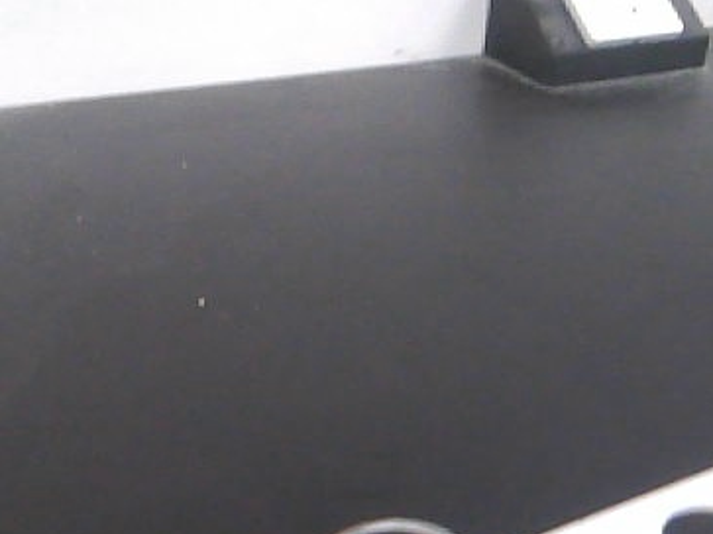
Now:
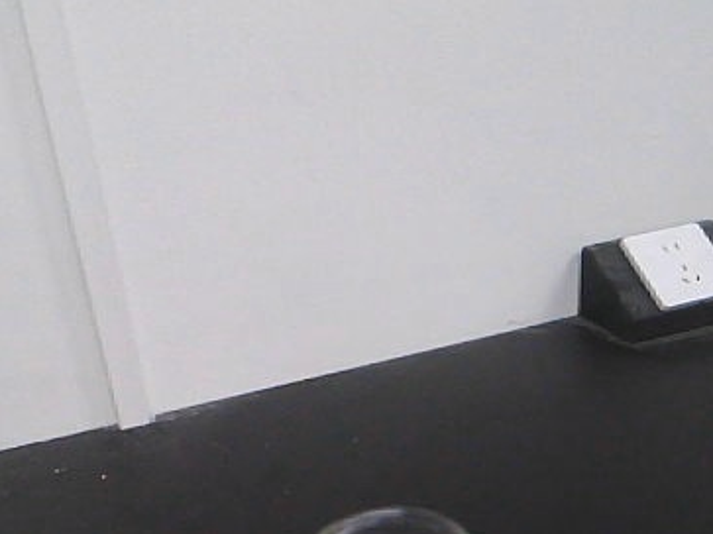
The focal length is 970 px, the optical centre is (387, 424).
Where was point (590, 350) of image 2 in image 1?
[499, 95]
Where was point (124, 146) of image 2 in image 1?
out of view
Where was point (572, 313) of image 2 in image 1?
[476, 49]
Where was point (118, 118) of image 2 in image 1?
out of view
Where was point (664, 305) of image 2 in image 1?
[592, 39]
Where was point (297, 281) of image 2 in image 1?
out of view
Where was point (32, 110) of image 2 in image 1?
out of view
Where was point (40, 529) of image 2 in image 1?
out of view
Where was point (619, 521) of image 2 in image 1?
[538, 276]
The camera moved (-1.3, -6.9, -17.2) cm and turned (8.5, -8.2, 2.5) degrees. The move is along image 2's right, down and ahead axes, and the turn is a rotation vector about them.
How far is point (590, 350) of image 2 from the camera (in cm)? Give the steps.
In image 1: (499, 95)
Lens distortion: small
Without the rotation = (499, 95) rotated by (-8.5, 8.2, -2.5) degrees = (625, 235)
Shift in y = 235 - 350 = -115 px
Pixels from centre = 235 - 424 = -189 px
Depth = (focal length * move down - pixels from centre * move ahead) / shift = (970 * (-6.9) - (-189) * (-17.2)) / (-115) = (-6693 - 3250.8) / (-115) = -9943.8 / (-115) = 86.5 cm
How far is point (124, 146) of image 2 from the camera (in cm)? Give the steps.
In image 1: out of view, so can't triangulate
Estimated depth: about 71.1 cm
